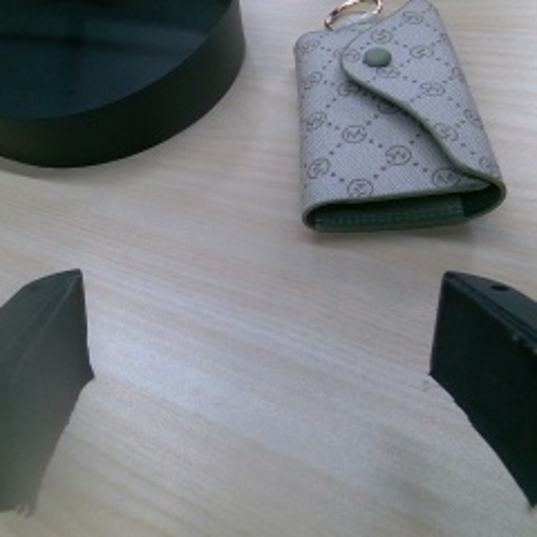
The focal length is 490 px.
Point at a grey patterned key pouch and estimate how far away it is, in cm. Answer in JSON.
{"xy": [399, 164], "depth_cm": 16.4}
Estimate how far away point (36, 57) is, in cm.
28.8
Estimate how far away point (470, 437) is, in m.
0.13
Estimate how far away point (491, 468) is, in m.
0.13
